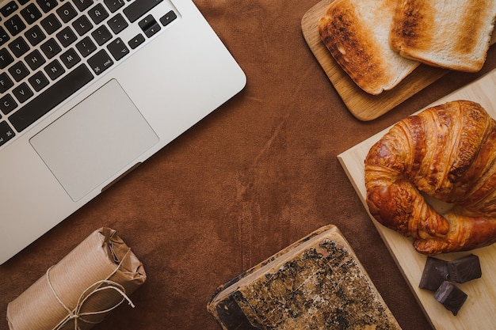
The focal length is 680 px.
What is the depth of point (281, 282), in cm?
67.3
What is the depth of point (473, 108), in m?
0.660
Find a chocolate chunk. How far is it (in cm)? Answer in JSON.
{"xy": [450, 297], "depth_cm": 68.1}
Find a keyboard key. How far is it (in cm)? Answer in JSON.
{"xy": [51, 97], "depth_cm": 66.1}
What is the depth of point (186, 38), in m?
0.672
